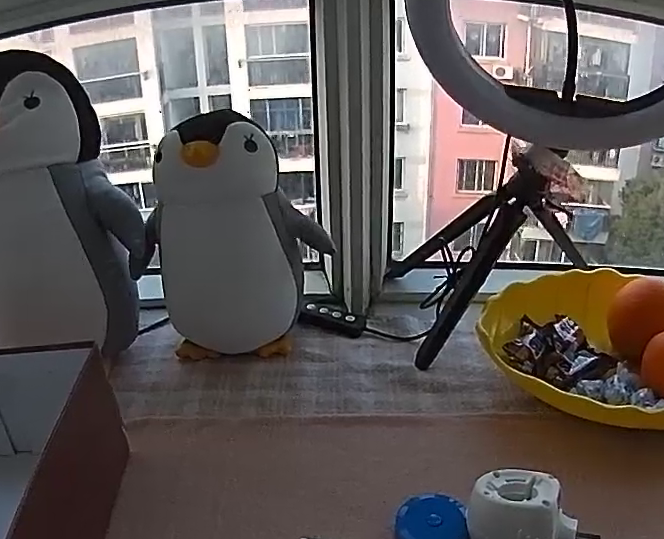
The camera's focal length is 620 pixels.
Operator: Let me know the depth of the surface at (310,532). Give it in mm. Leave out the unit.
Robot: 373
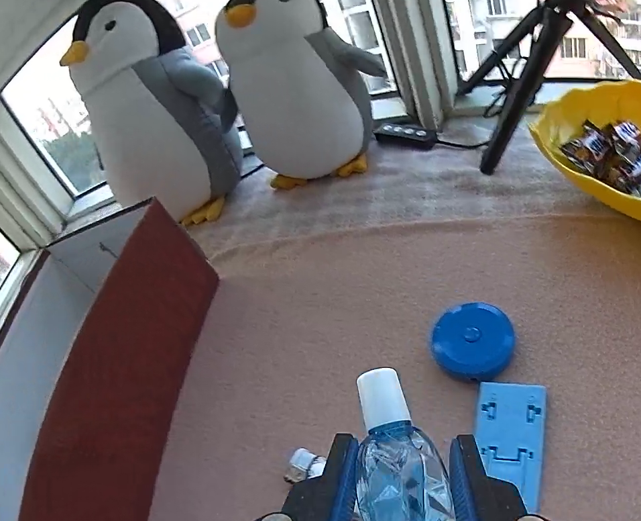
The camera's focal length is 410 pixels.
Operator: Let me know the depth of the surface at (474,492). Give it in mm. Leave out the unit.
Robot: 79
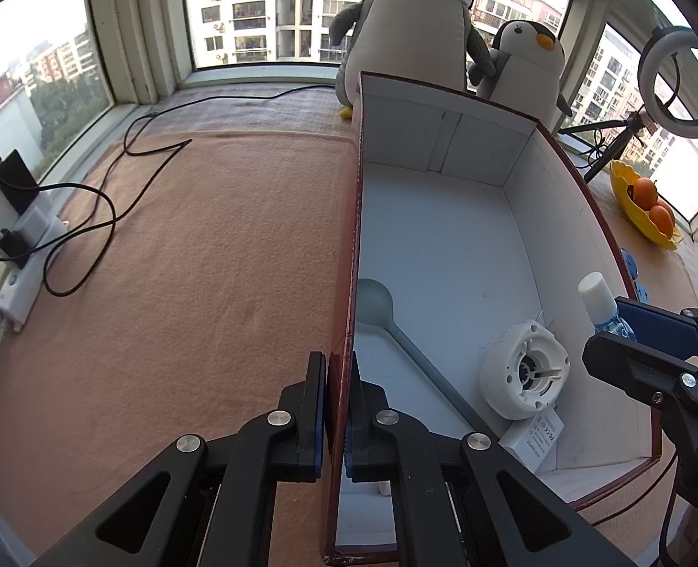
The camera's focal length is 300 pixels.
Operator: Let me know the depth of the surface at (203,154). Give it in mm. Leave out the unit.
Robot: 283
